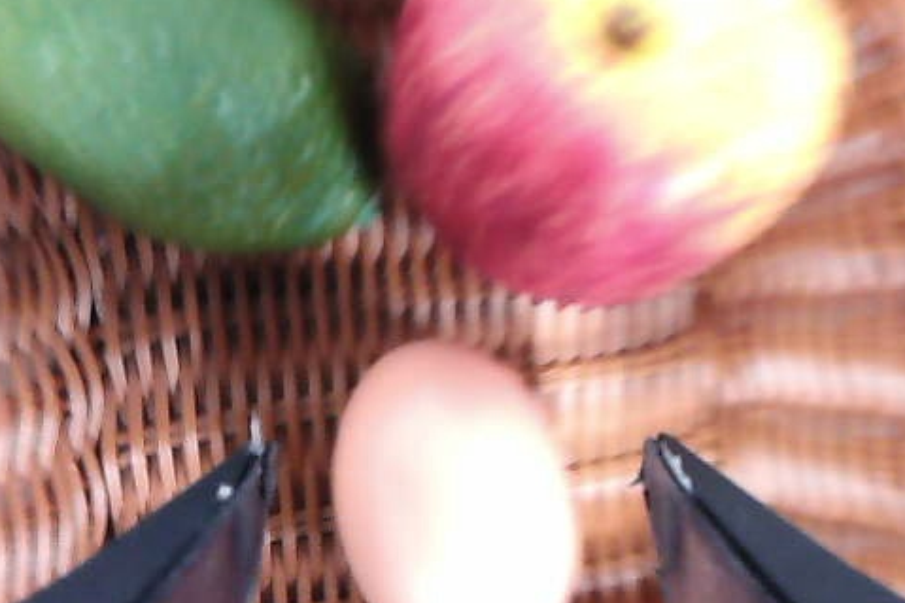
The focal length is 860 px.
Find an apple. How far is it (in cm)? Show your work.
Position in the image: (622, 59)
Opposite edges: (398, 28), (834, 130)
Apparent size = √((834 − 398)² + (130 − 28)²) = 448 px
Actual size ≈ 6.6 cm
Depth = focal length × actual size / apparent size = 860 × 6.6 / 448 = 12.7 cm
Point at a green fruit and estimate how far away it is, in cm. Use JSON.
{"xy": [85, 17], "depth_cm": 12.4}
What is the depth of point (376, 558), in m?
0.146
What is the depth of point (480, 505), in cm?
14.3
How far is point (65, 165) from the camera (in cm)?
13.4
